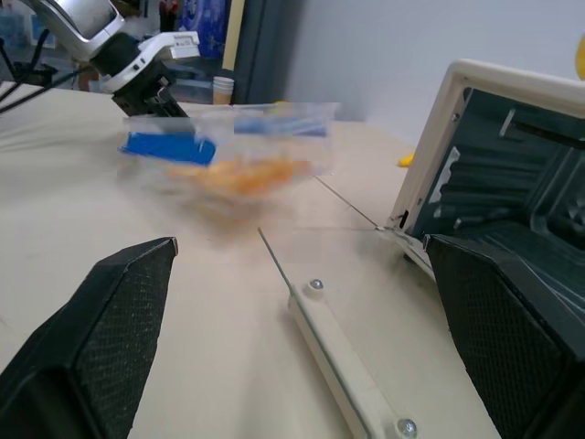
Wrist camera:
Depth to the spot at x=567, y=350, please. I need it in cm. 5.5 centimeters
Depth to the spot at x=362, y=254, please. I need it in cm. 34.8 centimeters
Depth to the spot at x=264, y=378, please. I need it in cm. 20.4 centimeters
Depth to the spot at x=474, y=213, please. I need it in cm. 37.3 centimeters
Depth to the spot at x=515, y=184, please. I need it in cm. 38.0 centimeters
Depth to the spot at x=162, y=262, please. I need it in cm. 9.2 centimeters
